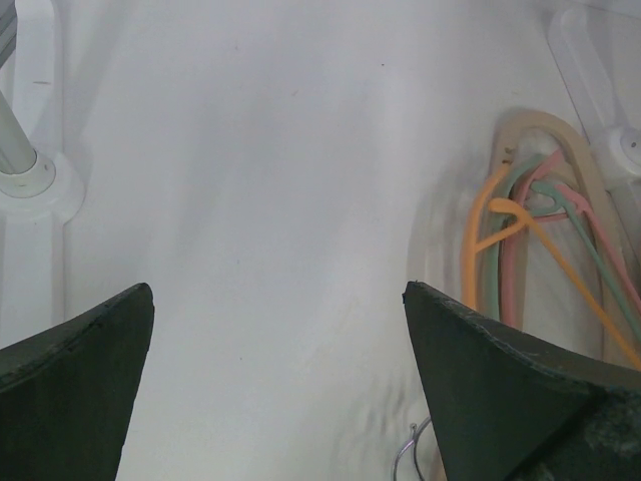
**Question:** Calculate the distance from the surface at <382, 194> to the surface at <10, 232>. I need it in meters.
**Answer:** 0.271 m

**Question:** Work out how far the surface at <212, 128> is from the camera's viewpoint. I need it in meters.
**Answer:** 0.352 m

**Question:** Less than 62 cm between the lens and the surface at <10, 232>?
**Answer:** Yes

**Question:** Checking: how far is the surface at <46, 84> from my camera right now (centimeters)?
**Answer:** 32.0 cm

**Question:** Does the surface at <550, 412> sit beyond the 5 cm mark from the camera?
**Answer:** Yes

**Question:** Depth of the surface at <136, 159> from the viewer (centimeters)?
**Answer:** 32.5 cm

